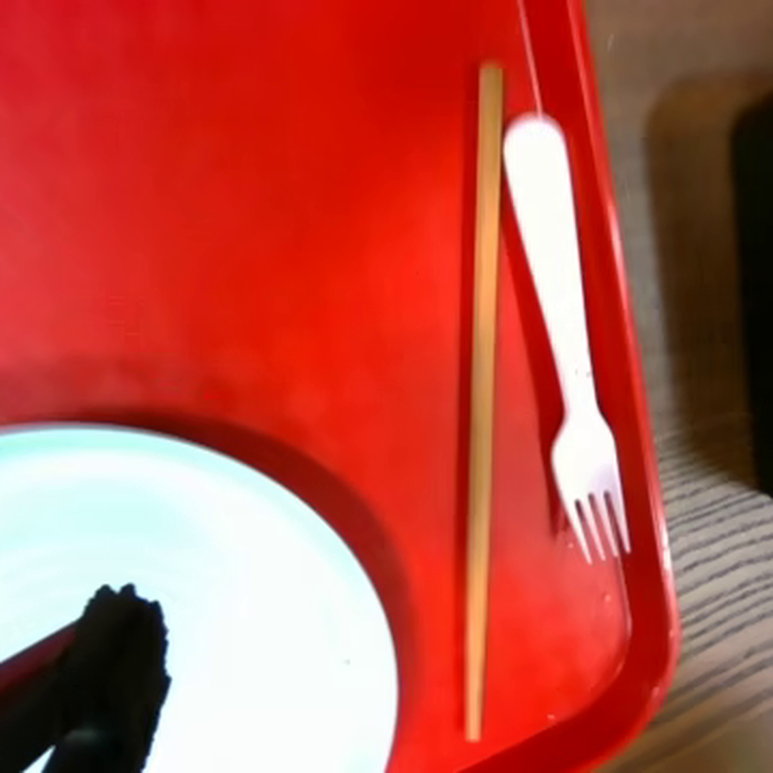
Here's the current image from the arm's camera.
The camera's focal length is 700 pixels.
Q1. how much to move the arm left or right and up or down so it lines up with the chopstick at (x=490, y=76)
Use millimeters. Number only. Use signs: + is left and up.
A1. (-1, 63)

Q2. By how much should the gripper move forward to bring its tips level with the chopstick at (x=490, y=76) (millimeters)? Number only.
A2. 179

